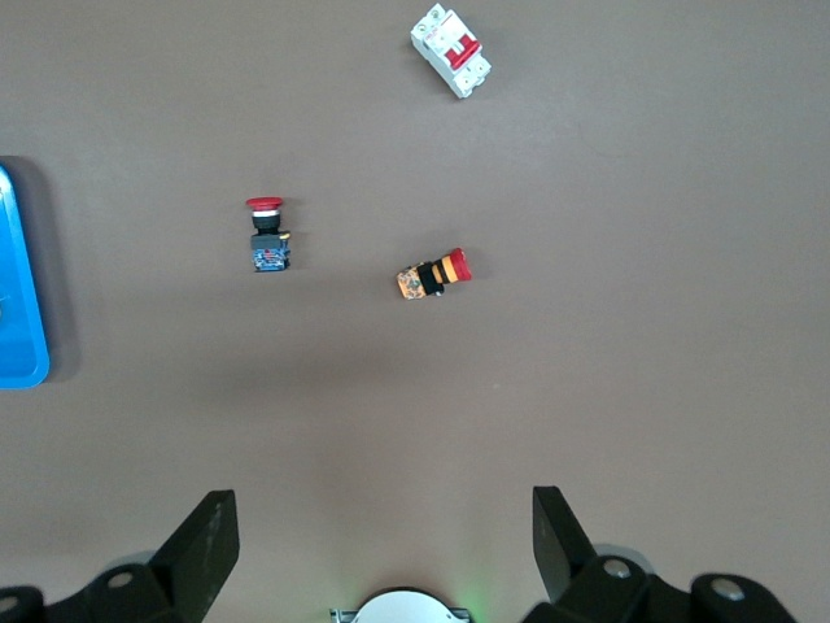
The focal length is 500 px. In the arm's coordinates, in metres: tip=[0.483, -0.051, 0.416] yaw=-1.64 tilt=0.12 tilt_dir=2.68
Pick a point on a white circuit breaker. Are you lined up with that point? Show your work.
White circuit breaker: at (445, 42)
Where the gripper would land: (421, 286)
Gap right in the image ≈ 0.026 m
Gap up in the image ≈ 0.233 m
Image right, in the arm's axes = (cos(yaw), sin(yaw)) = (cos(-1.64), sin(-1.64)) = (-0.069, -0.998)
Image up, in the arm's axes = (-sin(yaw), cos(yaw)) = (0.998, -0.069)
Move = gap right · image right + gap up · image up = 0.026 · (-0.069, -0.998) + 0.233 · (0.998, -0.069) = (0.231, -0.042) m
Target = tip + move = (0.483, -0.051) + (0.231, -0.042) = (0.714, -0.093) m
Distance to move = √(0.231² + (-0.042)²) = 0.235 m
Lined up (within 0.02 m)? 0.235 ≥ 0.02, so no
